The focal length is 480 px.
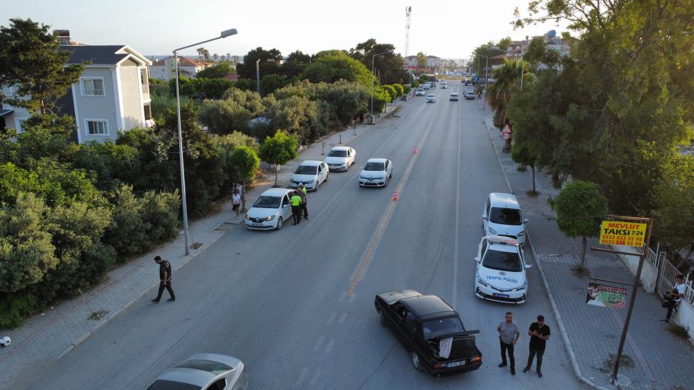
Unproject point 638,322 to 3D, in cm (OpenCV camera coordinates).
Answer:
(767, 336, 1265)

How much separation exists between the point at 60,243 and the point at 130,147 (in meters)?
7.99

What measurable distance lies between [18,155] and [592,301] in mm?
19592

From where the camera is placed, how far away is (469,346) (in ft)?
32.3

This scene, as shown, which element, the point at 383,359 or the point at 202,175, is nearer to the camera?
the point at 383,359

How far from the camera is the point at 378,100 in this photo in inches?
2199

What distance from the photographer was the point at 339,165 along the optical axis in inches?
1214

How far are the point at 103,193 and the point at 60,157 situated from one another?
2903mm

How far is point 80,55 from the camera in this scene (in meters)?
34.2

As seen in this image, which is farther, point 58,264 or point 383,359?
point 58,264

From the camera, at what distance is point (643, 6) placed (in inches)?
714

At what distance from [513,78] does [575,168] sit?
2050 cm

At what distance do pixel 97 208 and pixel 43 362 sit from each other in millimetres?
6262

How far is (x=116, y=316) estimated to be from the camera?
510 inches

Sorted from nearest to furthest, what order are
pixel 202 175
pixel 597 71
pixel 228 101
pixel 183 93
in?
pixel 597 71
pixel 202 175
pixel 228 101
pixel 183 93

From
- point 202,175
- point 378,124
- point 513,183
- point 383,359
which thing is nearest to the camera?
point 383,359

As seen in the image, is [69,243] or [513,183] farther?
[513,183]

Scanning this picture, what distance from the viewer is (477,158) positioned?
115ft

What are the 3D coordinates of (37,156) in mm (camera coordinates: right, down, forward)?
(-12028, -1500, 18672)

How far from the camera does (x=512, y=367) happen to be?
33.7 feet

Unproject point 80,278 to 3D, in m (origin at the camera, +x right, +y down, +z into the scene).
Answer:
(-7.85, 2.47, 14.16)

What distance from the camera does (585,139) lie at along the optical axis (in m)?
18.5

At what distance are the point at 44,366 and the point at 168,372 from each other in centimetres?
416
